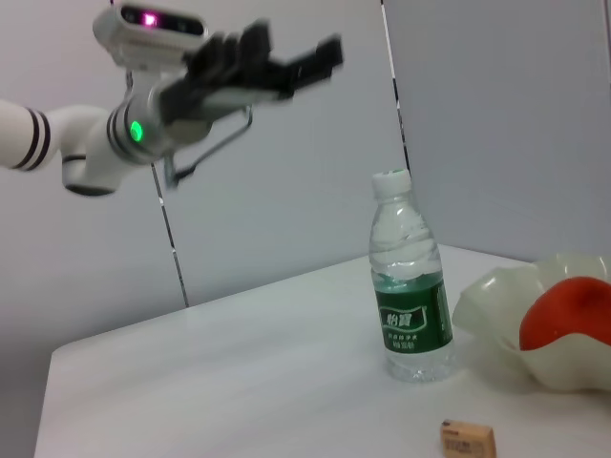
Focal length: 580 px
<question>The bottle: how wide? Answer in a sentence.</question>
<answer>The bottle is roughly 2.3 in across.</answer>
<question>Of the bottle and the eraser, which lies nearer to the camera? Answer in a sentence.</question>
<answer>Out of the bottle and the eraser, closest to the camera is the eraser.</answer>
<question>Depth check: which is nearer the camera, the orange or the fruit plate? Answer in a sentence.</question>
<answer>Of the orange and the fruit plate, the lower depth value goes to the orange.</answer>
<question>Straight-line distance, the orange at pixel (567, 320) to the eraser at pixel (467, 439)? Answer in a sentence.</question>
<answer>The actual distance between the orange and the eraser is close to 5.1 in.</answer>
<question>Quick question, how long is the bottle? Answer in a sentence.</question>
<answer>The estimate for the length of the bottle is 7.1 in.</answer>
